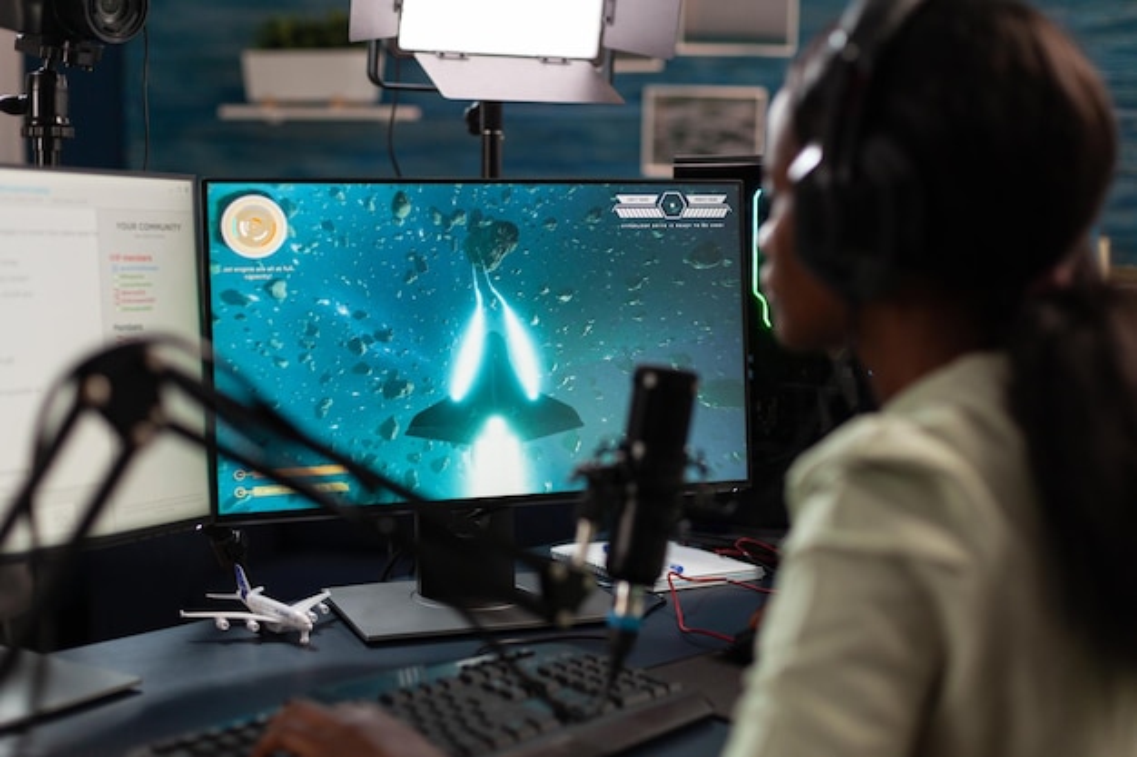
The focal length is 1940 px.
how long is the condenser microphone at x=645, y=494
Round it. At its longest, the condenser microphone at x=645, y=494 measures roughly 0.2 meters.
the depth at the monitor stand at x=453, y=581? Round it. From the lens, the monitor stand at x=453, y=581 is about 1.9 meters away.
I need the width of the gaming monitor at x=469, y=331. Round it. Side to side, the width of the gaming monitor at x=469, y=331 is about 0.5 meters.
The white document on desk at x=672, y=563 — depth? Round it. The white document on desk at x=672, y=563 is at a depth of 2.1 meters.
